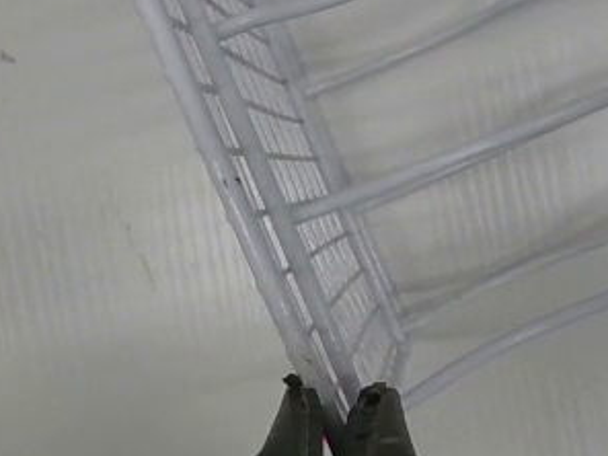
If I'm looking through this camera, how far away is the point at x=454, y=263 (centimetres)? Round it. 28 cm
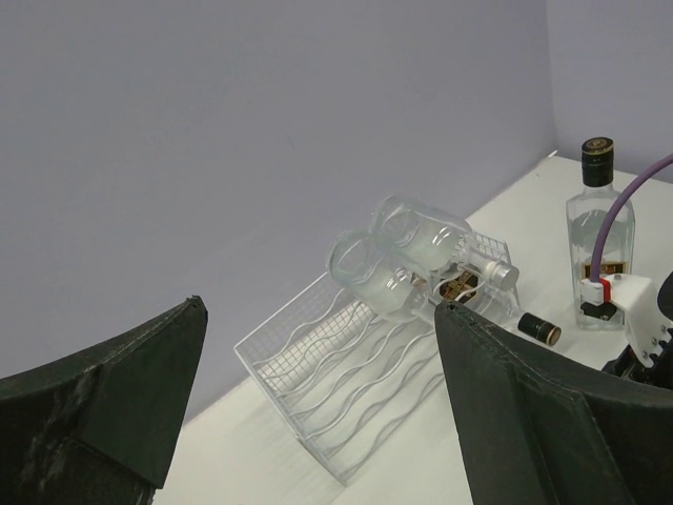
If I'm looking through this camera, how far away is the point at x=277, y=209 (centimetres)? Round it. 66 cm
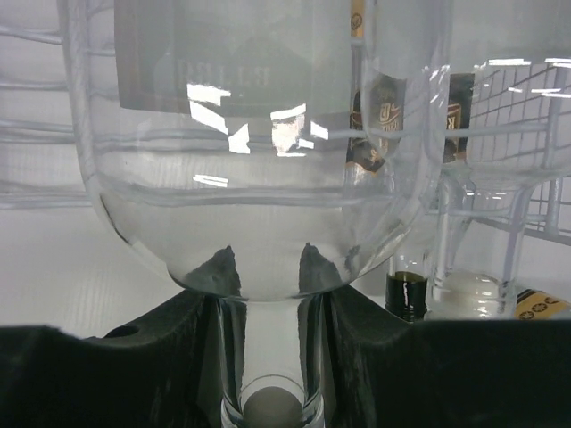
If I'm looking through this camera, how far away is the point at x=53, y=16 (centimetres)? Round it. 26 cm
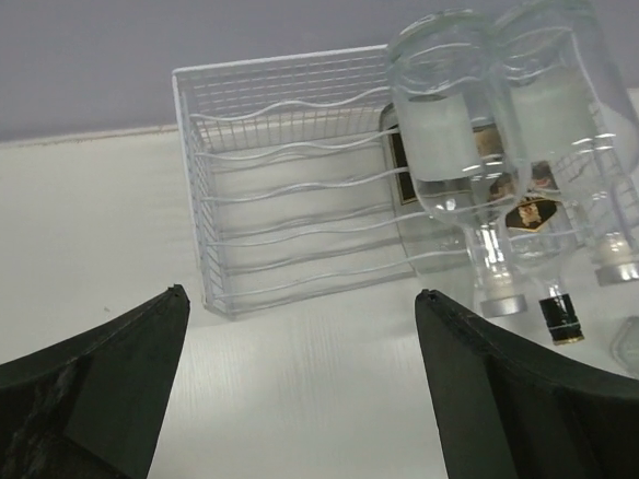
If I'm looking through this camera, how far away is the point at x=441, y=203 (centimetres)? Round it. 35 cm
